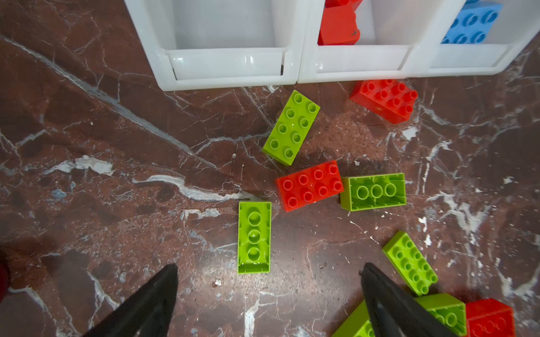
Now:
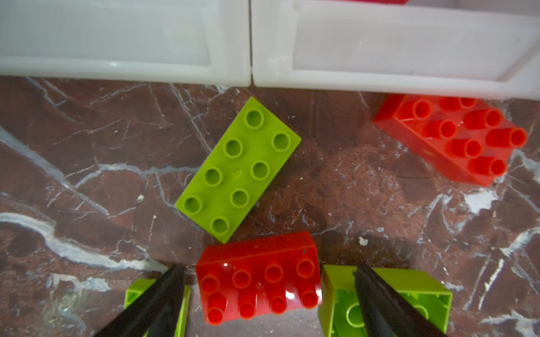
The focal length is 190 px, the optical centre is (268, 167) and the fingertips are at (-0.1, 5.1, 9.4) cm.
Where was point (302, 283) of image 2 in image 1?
[332, 178]
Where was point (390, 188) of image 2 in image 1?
[365, 132]
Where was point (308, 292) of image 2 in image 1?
[336, 182]
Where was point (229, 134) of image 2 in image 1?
[288, 107]
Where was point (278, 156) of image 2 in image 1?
[312, 115]
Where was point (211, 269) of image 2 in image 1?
[287, 176]
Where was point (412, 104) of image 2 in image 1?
[366, 85]
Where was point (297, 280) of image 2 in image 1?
[330, 177]
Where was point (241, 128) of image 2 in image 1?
[293, 103]
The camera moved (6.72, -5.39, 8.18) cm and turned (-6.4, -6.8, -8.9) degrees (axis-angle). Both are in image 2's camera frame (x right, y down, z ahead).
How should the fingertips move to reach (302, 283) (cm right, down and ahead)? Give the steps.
Match in image 1: (332, 178)
Lens distortion: small
Without the rotation = (332, 178) rotated by (6.4, 6.8, 8.9) degrees = (357, 169)
Shift in y = 169 - 283 = -114 px
Pixels from centre = 169 - 167 = 2 px
Depth = (focal length * move down - pixels from centre * move ahead) / shift = (190 * (-5.39) - 2 * 8.18) / (-114) = (-1024.1 - 16.36) / (-114) = -1040.46 / (-114) = 9.1 cm
Right of the camera ~ 1.6 cm
Down from the camera ~ 5.2 cm
From the fingertips = (right, down, depth) - fingertips = (1.6, 5.2, 9.1) - (-0.1, 5.1, 9.4) = (1.7, 0.1, -0.3) cm
Would closing now pinch that exact spot? yes
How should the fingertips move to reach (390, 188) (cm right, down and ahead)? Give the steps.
Match in image 1: (365, 132)
Lens distortion: small, but non-square pixels can throw off triangulation
Depth by eye ~ 11.7 cm
Right of the camera = (x - centre x) * depth / focal length = (390 - 268) * 11.7 / 190 = 7.5 cm
Down from the camera = (y - centre y) * depth / focal length = (188 - 167) * 11.7 / 190 = 1.3 cm
From the fingertips = (right, down, depth) - fingertips = (7.5, 1.3, 11.7) - (-0.1, 5.1, 9.4) = (7.6, -3.8, 2.3) cm
Would closing now pinch that exact spot? no
